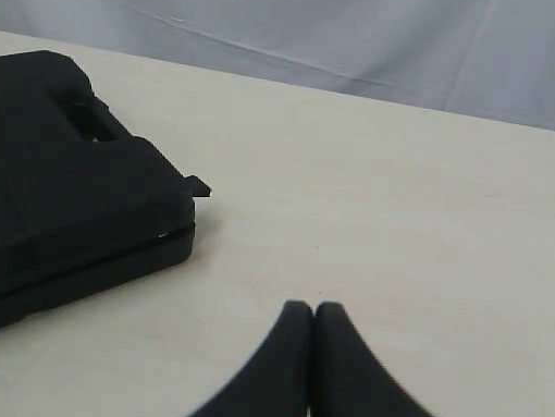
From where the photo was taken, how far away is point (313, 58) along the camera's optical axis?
1008mm

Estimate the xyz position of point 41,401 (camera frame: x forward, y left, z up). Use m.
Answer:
(0.289, 0.123, -0.101)

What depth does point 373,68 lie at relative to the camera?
98.5 centimetres

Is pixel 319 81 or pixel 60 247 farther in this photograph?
pixel 319 81

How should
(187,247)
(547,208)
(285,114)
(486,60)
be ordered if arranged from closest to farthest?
(187,247) → (547,208) → (285,114) → (486,60)

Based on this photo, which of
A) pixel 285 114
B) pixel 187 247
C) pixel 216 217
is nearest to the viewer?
pixel 187 247

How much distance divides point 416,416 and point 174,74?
612 millimetres

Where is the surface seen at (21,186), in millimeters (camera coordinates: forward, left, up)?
(349, 161, 14)

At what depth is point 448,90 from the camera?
949 mm

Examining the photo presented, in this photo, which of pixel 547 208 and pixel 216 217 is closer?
pixel 216 217

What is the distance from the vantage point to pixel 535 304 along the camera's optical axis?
0.382m

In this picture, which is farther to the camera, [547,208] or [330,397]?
[547,208]

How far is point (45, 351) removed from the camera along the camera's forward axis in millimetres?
314

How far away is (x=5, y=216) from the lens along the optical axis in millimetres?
324

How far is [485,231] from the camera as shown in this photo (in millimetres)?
447

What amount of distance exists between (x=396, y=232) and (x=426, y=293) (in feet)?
0.223

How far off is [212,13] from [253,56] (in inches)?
4.10

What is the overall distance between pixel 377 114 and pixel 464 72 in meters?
0.395

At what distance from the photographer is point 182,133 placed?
0.527 metres

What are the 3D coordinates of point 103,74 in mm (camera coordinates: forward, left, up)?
(617, 195, 151)

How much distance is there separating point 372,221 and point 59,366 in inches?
9.99

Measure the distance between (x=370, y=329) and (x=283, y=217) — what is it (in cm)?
12.5

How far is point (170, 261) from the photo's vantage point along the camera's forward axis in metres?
0.374
